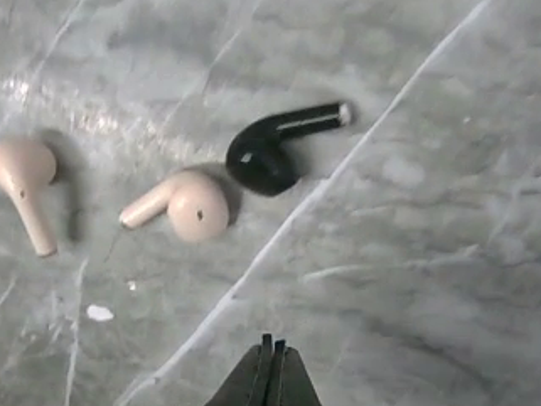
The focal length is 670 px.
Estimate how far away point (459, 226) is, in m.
0.164
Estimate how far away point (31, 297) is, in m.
0.201
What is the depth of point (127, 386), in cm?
20.4
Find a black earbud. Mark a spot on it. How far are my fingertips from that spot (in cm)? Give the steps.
Where the fingertips would meet: pixel (273, 361), depth ≈ 14.9 cm
Black earbud: pixel (260, 164), depth ≈ 16.0 cm
Ahead = object depth − fingertip depth = 16.0 − 14.9 = 1.1 cm
Right of the fingertips ≈ -0.4 cm
Down from the fingertips ≈ -4.6 cm
Straight-line distance = √(ahead² + right² + down²) = √(1.1² + (-0.4)² + (-4.6)²) = 4.7 cm
